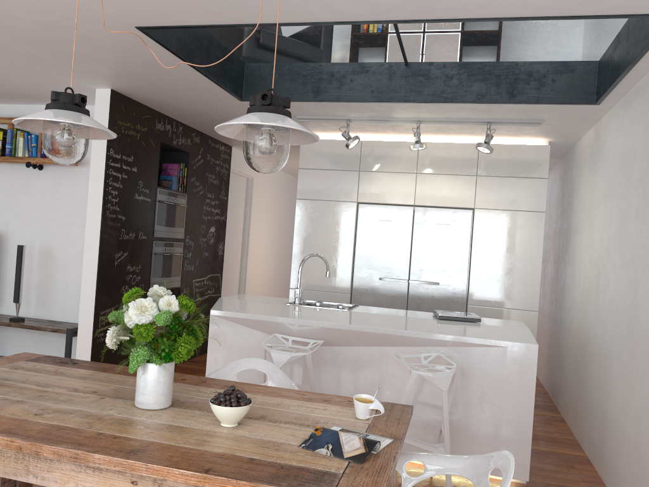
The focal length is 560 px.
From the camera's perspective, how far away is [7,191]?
5.41m

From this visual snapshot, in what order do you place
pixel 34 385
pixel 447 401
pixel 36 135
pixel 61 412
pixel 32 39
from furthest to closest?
pixel 36 135 → pixel 32 39 → pixel 447 401 → pixel 34 385 → pixel 61 412

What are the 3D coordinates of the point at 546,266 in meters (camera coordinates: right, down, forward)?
(2.61, 0.27, 6.60)

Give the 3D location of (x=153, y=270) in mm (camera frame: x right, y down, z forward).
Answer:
(-1629, 256, 5341)

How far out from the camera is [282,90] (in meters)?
4.51

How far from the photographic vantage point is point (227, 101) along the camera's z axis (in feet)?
15.3

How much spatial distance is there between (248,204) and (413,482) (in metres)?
5.93

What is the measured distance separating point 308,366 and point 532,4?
7.51ft

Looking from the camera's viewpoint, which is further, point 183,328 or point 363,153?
point 363,153

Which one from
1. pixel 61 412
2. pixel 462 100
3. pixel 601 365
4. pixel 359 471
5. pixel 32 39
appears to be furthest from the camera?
pixel 462 100

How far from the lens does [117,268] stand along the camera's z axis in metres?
4.80

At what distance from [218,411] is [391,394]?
1.96m

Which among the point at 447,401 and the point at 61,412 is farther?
the point at 447,401

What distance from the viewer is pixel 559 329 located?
550cm

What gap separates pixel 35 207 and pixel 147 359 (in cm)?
400

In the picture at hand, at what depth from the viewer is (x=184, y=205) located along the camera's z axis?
584 cm

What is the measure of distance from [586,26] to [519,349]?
78.6 inches

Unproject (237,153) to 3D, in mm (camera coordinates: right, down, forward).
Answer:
(-1104, -1137, 7123)

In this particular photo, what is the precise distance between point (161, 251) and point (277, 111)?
3.85 metres

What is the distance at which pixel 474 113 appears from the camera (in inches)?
176

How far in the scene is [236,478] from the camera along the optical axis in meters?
1.49

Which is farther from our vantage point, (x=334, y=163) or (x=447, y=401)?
(x=334, y=163)

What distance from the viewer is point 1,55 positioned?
3.85 m
